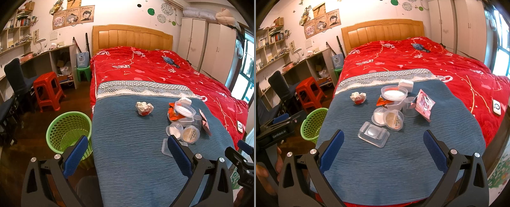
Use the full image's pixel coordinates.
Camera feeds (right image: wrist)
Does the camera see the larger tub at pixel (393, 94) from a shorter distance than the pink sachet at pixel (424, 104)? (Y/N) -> N.
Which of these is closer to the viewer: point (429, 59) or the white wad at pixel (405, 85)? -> The white wad at pixel (405, 85).
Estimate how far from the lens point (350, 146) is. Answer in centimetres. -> Roughly 25.9 cm.
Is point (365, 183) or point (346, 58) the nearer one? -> Point (365, 183).
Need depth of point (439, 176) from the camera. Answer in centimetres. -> Roughly 15.4 cm.
